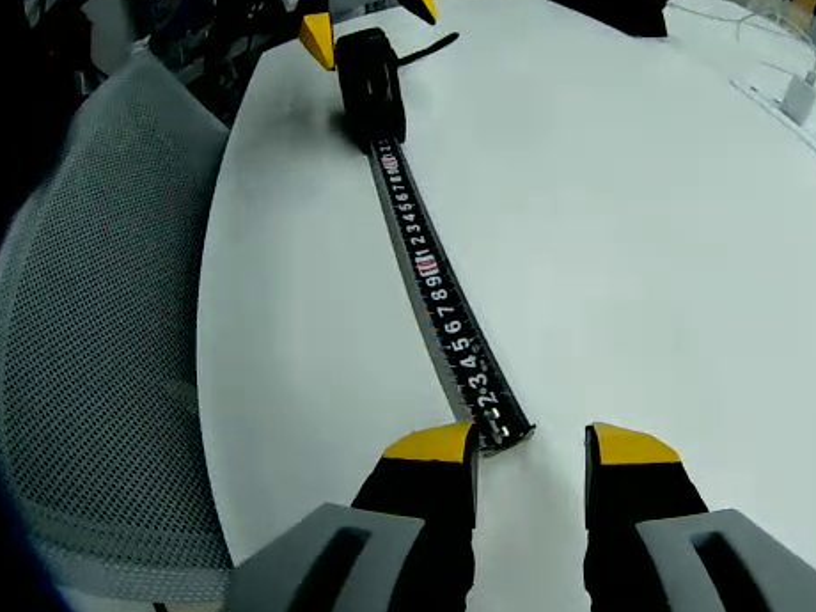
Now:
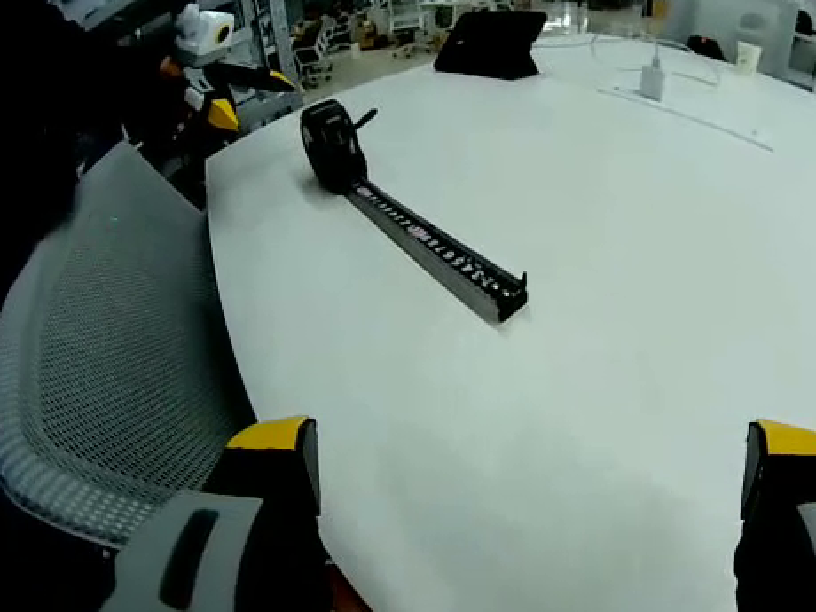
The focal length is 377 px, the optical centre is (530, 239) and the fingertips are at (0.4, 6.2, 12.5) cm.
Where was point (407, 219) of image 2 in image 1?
[417, 222]
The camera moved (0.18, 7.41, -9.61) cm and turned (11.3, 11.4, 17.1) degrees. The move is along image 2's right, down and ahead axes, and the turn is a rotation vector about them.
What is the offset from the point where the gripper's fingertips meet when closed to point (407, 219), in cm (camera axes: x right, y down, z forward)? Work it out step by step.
In image 1: (417, 222)
Lens distortion: small
Corrected for the turn = (417, 222) rotated by (-11.3, -11.4, -17.1) degrees = (338, 348)
Parallax in y = 348 - 219 = 129 px
Pixels from centre = 348 - 239 = 109 px
Depth = (focal length * move down - pixels from centre * move ahead) / parallax = (377 * 7.41 - 109 * (-9.61)) / 129 = (2793.57 - (-1047.49)) / 129 = 3841.06 / 129 = 29.8 cm
Right of the camera ≈ -10.2 cm
Down from the camera ≈ -1.7 cm
Offset = (right, down, depth) - fingertips = (-10.2, -1.7, 29.8) - (0.4, 6.2, 12.5) = (-10.6, -7.9, 17.3) cm
Between the fingers? no
